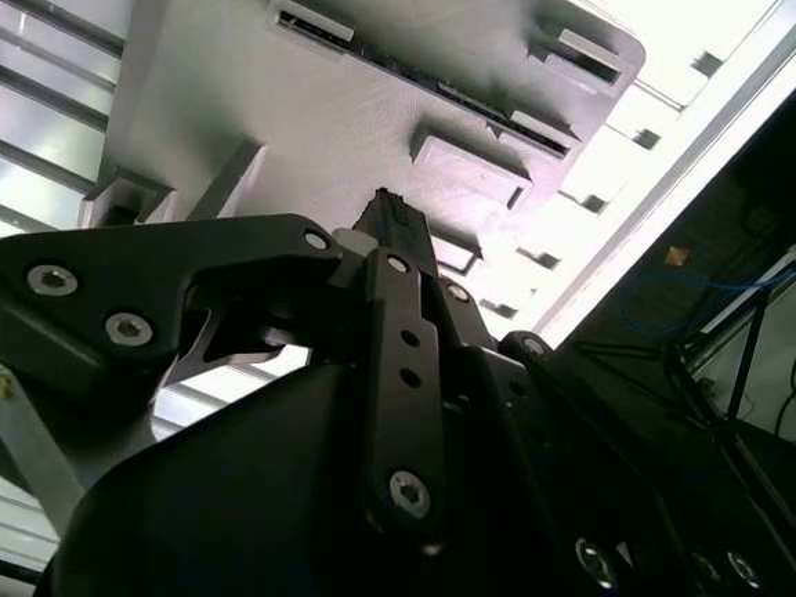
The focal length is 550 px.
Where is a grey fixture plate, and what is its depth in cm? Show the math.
Position in the image: (217, 75)
Edge pixels: (125, 57), (615, 102)
Span in the image = √((615 - 125)² + (102 - 57)²) = 492 px
True span ≈ 22.8 cm
Distance = focal length × true span / span in the image = 550 × 22.8 / 492 = 25.5 cm
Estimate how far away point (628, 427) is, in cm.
10.9
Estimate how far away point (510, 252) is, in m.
0.294
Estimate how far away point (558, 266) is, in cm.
30.4
